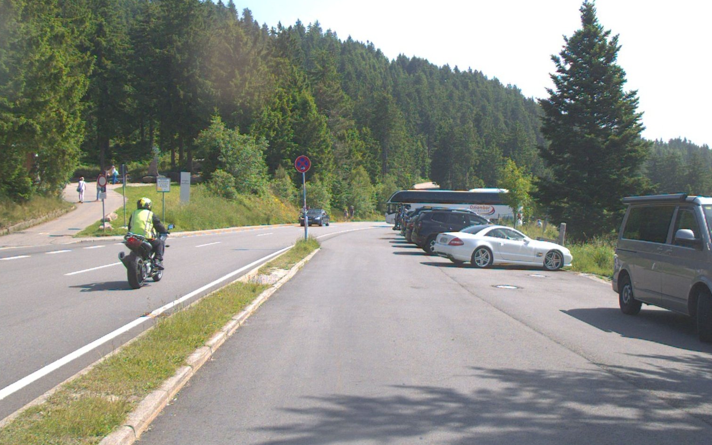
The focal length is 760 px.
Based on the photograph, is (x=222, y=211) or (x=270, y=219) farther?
(x=270, y=219)

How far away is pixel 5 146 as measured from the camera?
119 ft

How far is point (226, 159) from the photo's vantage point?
68.2 m

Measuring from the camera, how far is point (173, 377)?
21.5ft

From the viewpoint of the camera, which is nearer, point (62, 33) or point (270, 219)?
point (62, 33)

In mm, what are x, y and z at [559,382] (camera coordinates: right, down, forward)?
(1891, 1420, 7077)

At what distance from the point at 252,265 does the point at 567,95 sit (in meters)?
24.3

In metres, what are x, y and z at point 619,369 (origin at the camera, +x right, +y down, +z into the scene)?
(2.67, 1.42, 7.69)

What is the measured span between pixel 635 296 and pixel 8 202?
35877 millimetres

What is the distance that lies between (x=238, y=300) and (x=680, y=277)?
21.8ft

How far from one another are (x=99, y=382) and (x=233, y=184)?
196 feet

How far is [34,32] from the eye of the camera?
118ft

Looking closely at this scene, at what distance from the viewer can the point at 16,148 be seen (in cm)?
4212

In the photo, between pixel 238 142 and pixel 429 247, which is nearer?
pixel 429 247

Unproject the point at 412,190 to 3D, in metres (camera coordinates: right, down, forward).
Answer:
(5.43, -2.89, 72.43)

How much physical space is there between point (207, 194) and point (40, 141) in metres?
26.3

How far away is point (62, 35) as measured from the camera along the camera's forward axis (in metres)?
42.0

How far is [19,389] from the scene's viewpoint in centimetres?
628

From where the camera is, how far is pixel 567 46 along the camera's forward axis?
38270mm

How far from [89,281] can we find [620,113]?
27.9 metres

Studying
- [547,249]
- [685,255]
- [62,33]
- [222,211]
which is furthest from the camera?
[222,211]

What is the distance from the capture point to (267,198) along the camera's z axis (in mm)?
78090

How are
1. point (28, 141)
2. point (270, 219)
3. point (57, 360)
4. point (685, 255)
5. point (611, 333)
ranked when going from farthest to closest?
point (270, 219), point (28, 141), point (685, 255), point (611, 333), point (57, 360)
